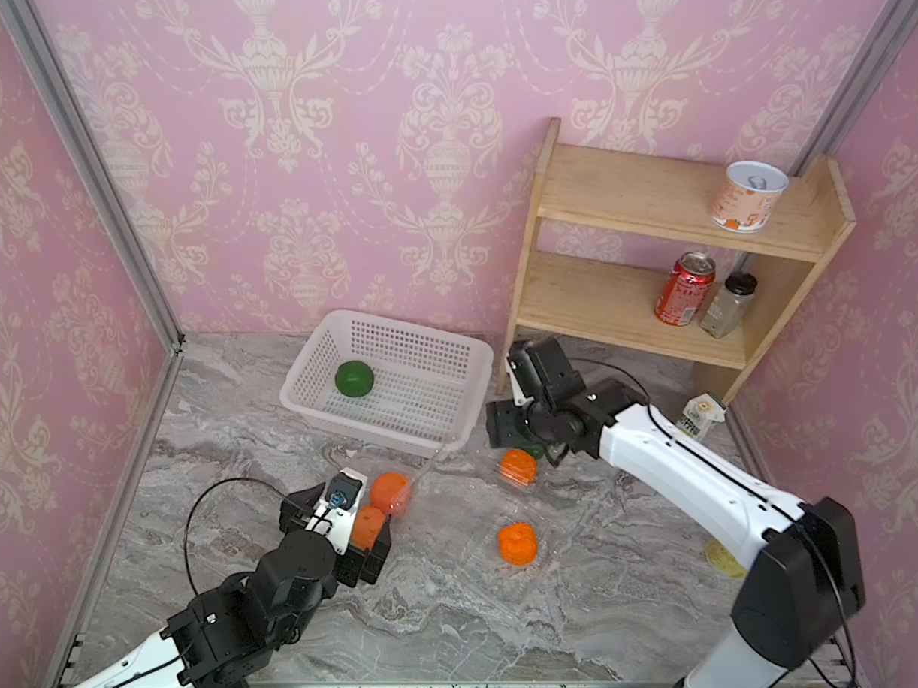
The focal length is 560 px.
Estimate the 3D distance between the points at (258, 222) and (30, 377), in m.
0.461
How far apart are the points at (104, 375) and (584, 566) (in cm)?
90.1
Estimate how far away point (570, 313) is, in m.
0.972
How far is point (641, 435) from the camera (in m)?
0.557
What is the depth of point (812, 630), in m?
0.464
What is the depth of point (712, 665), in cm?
59.9
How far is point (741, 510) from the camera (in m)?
0.479
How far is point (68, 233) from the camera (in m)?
0.901
